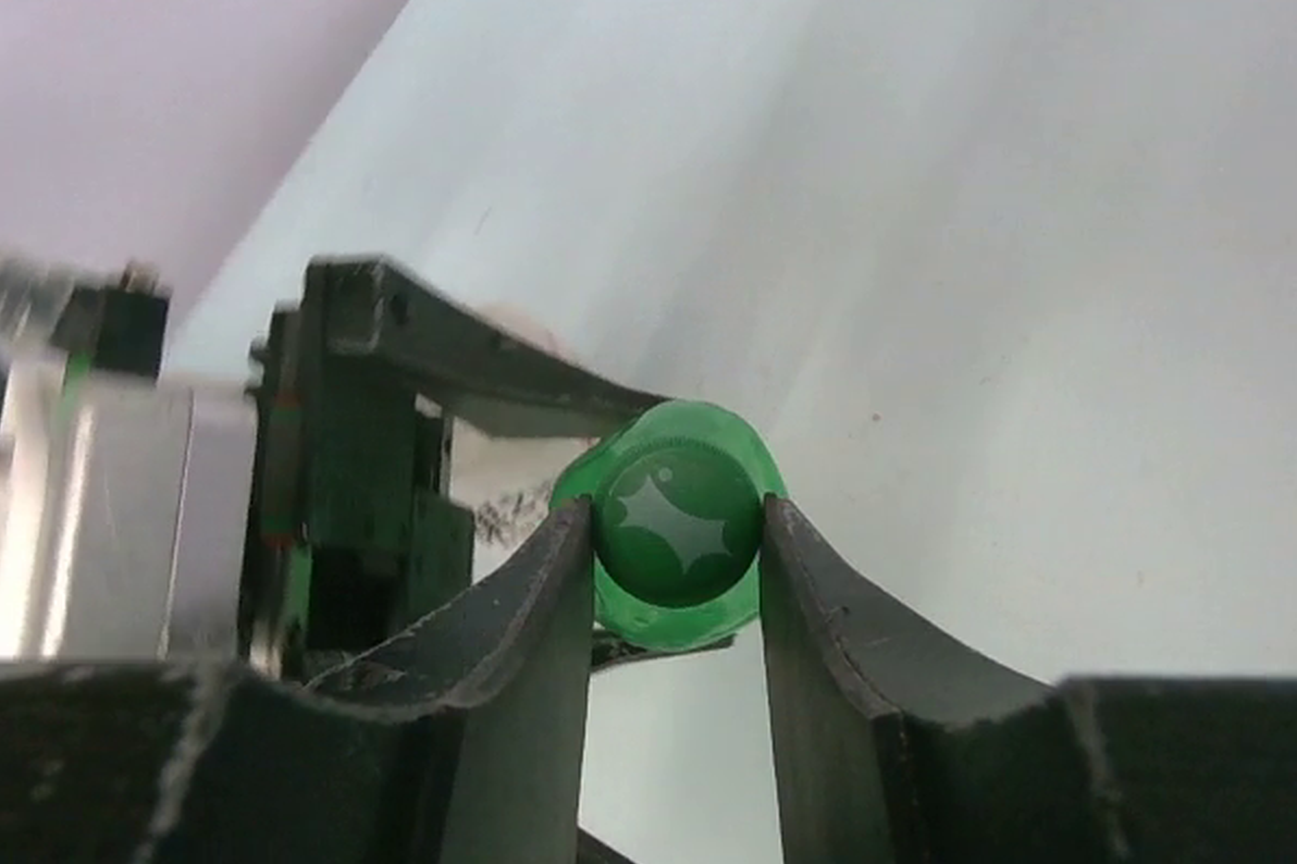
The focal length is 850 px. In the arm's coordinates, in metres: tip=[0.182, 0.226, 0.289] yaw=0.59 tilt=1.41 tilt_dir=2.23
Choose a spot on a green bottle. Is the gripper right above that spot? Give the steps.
Green bottle: at (677, 484)
Where the gripper would land: (703, 545)
Gap right in the image ≈ -0.004 m
Gap up in the image ≈ 0.012 m
Image right, in the arm's axes = (cos(yaw), sin(yaw)) = (cos(0.59), sin(0.59)) = (0.831, 0.556)
Image up, in the arm's axes = (-sin(yaw), cos(yaw)) = (-0.556, 0.831)
Move = gap right * image right + gap up * image up = -0.004 * (0.831, 0.556) + 0.012 * (-0.556, 0.831) = (-0.010, 0.008) m
Goal = tip + move = (0.182, 0.226) + (-0.010, 0.008) = (0.172, 0.234) m
Distance to move = sqrt((-0.010)^2 + 0.008^2) = 0.013 m
Lined up (within 0.02 m)? 0.013 < 0.02, so yes
